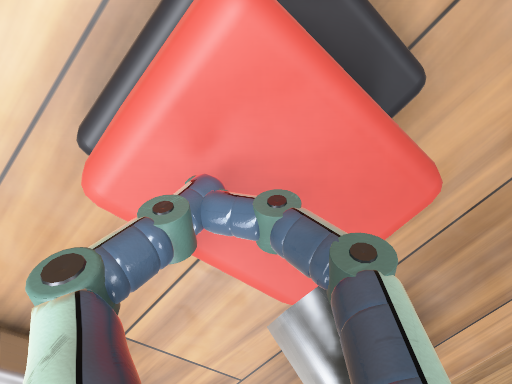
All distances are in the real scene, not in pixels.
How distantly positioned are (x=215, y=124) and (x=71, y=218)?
0.171 metres

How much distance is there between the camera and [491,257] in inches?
11.28

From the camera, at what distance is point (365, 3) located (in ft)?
0.489

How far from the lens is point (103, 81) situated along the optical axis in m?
0.180

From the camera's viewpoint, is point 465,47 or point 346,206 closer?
point 346,206

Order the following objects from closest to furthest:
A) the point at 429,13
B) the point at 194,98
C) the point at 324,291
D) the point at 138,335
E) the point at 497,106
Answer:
1. the point at 324,291
2. the point at 194,98
3. the point at 429,13
4. the point at 497,106
5. the point at 138,335

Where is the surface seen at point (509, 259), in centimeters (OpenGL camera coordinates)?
(21.0, -5.6, -29.0)

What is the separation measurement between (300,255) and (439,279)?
0.909 feet

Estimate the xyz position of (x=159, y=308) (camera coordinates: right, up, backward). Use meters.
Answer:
(-0.076, -0.092, -0.277)

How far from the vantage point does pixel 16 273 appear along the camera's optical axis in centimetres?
24.3

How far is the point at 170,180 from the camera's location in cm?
10.2

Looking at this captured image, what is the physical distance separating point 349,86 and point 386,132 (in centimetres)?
1.9

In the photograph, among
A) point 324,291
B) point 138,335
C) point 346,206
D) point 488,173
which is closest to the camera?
point 324,291

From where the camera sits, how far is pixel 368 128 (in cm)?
10.1

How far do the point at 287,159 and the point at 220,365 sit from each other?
28.8 centimetres

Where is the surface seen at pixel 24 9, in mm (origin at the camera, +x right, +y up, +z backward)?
(-105, 83, -160)

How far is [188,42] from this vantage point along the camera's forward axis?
8.5cm

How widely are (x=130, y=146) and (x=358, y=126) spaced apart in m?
0.064

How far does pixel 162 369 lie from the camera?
0.322m

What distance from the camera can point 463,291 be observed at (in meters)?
0.307

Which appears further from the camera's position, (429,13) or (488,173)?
(488,173)

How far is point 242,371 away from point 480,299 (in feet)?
0.752

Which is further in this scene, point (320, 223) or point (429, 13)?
point (429, 13)
